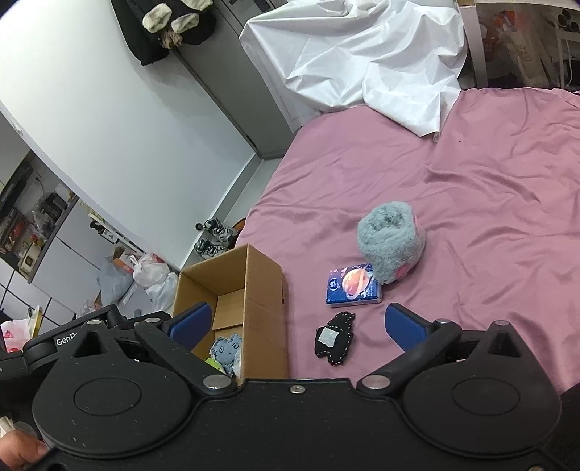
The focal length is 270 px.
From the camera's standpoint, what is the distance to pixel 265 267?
361mm

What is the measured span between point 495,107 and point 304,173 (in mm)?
406

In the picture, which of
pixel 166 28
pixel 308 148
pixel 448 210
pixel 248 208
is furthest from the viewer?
pixel 248 208

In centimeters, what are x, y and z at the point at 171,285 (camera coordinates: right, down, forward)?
(-65.0, 24.4, 128.6)

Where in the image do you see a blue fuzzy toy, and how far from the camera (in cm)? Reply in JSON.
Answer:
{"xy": [227, 350], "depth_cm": 35.5}

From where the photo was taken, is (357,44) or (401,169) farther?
(357,44)

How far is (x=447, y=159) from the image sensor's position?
0.36 metres

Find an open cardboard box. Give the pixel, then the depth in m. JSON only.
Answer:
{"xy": [266, 290], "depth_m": 0.343}

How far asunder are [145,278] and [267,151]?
1.04 m

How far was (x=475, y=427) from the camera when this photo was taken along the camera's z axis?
0.04 m

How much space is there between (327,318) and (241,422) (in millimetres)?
301

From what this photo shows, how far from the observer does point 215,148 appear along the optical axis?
4.778 ft

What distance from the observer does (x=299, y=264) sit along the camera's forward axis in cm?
41.2

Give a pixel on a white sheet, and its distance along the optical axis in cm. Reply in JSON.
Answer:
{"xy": [363, 58], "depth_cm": 60.8}

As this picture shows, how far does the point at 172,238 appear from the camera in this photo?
130.1cm

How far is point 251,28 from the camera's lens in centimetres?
58.5

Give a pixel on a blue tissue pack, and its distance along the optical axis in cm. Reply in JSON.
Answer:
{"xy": [353, 286], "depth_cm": 31.6}

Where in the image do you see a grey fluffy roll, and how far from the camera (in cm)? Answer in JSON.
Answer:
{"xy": [392, 241], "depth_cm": 27.4}

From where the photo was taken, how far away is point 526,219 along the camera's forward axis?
0.774 feet

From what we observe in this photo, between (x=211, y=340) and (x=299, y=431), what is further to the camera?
(x=211, y=340)

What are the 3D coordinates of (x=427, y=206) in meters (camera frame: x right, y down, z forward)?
(0.177, -0.044, 0.335)

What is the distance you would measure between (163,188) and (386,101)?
113.7 cm
